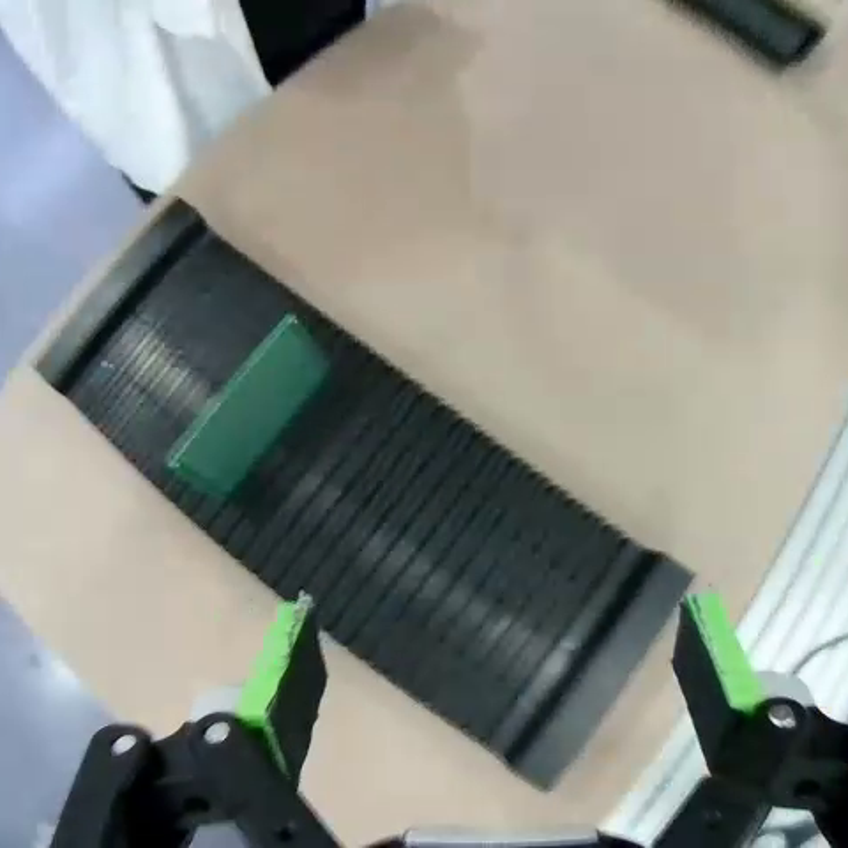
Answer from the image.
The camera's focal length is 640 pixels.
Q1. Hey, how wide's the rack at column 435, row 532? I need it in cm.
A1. Maybe 17.4 centimeters.

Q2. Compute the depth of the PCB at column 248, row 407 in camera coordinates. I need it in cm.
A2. Close to 38.8 centimeters.

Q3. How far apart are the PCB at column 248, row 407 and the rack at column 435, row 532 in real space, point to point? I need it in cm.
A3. ~15.0 centimeters

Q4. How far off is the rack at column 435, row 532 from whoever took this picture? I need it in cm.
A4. I'd estimate 43.0 centimeters.

